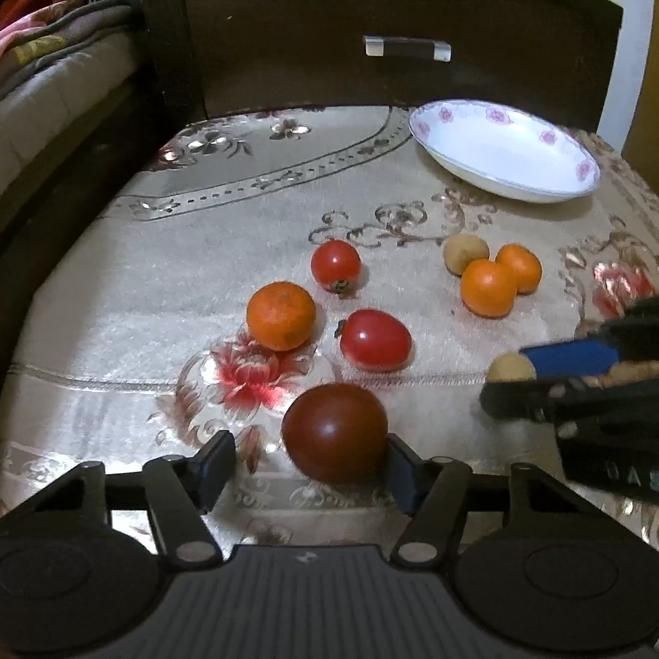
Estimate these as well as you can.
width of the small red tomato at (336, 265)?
2.9 cm.
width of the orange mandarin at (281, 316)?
3.4 cm.
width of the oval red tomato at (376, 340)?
3.5 cm.
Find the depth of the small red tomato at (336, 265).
19.7 cm.
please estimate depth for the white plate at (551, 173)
26.4 cm.
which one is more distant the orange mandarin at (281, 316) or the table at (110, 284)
The table.
